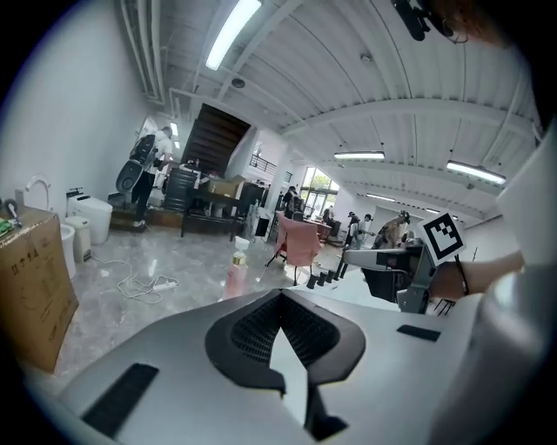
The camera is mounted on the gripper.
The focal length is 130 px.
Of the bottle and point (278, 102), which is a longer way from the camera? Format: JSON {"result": "point (278, 102)"}
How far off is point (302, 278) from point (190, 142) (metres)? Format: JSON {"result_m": 4.52}
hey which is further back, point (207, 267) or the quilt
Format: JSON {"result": null}
